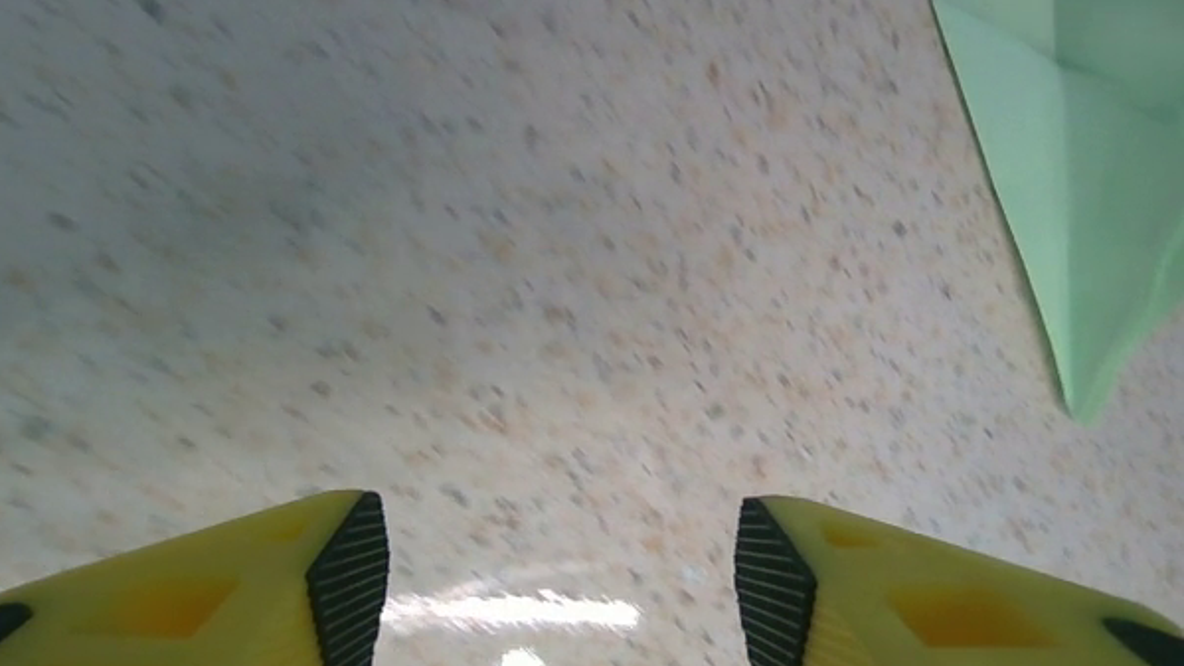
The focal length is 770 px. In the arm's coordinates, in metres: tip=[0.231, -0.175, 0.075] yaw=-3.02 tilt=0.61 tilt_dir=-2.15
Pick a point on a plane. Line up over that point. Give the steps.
Plane: pixel (1086, 113)
Going straight down, the gripper lands at: (427, 414)
Gap right in the image ≈ 0.197 m
Gap up in the image ≈ 0.073 m
Image right, in the arm's axes = (cos(yaw), sin(yaw)) = (cos(-3.02), sin(-3.02)) = (-0.993, -0.121)
Image up, in the arm's axes = (-sin(yaw), cos(yaw)) = (0.121, -0.993)
Move = gap right × image right + gap up × image up = 0.197 × (-0.993, -0.121) + 0.073 × (0.121, -0.993) = (-0.187, -0.096) m
New position = tip + move = (0.231, -0.175) + (-0.187, -0.096) = (0.044, -0.271) m
Distance to move = √((-0.187)² + (-0.096)²) = 0.210 m
Lined up to begin with (within 0.02 m)? 0.210 ≥ 0.02, so no
